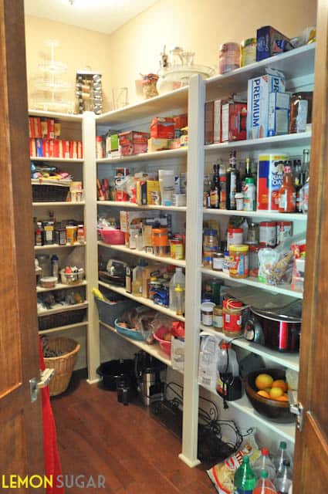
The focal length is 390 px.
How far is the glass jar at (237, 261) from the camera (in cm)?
188.6
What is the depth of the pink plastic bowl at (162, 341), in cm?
257.4
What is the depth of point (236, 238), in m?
1.929
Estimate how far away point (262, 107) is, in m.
1.727
